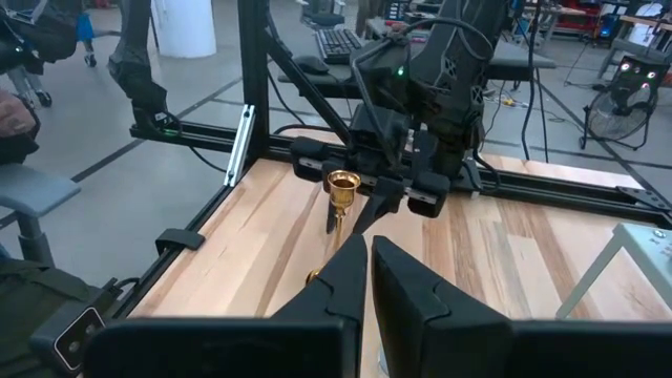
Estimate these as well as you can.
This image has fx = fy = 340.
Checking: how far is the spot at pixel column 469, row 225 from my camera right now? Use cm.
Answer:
About 54.1 cm
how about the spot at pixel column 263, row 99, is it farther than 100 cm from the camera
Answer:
No
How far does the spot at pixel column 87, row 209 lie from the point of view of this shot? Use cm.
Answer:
About 169.8 cm
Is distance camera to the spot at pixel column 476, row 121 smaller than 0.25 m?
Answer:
No
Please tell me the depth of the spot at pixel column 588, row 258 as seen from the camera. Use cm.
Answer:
About 49.4 cm
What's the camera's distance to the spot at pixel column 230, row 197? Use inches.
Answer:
About 21.7 in
